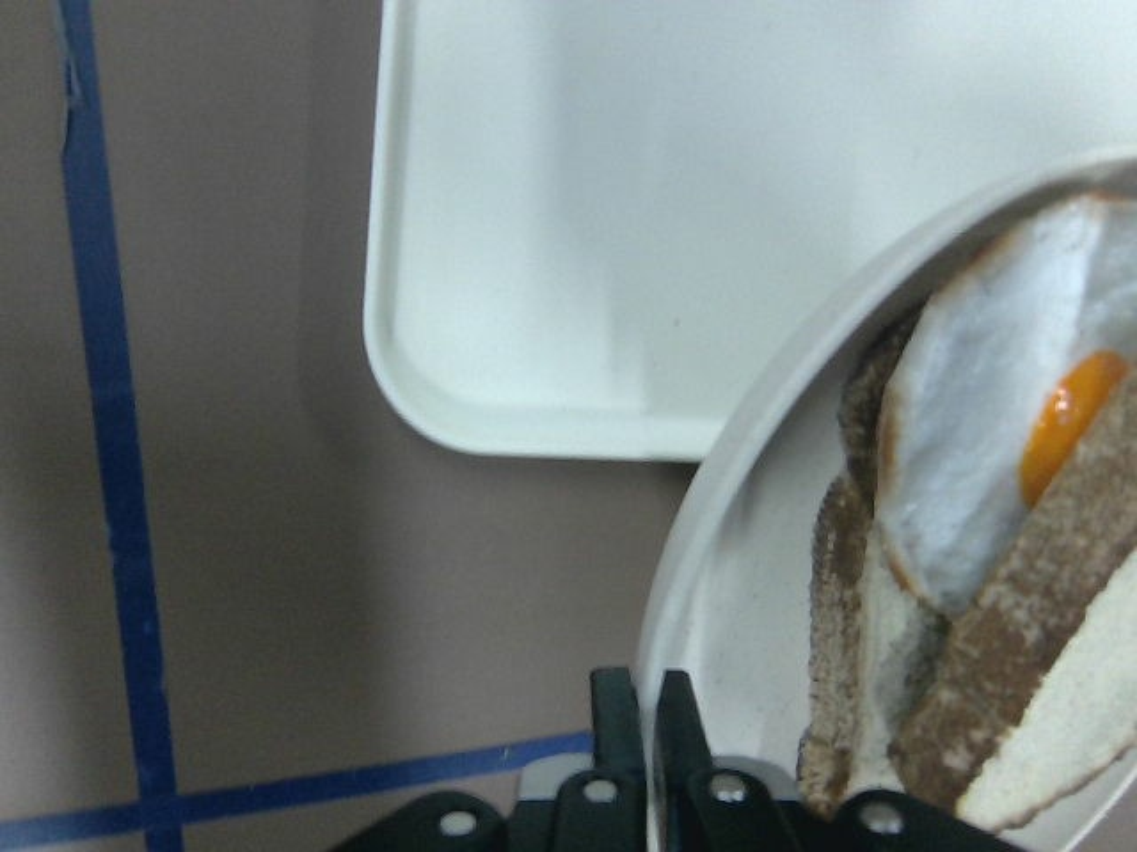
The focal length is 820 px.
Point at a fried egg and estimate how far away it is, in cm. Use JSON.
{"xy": [1020, 347], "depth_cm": 16.0}
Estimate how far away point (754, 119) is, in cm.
23.0
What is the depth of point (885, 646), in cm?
17.7
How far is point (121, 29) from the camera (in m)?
0.188
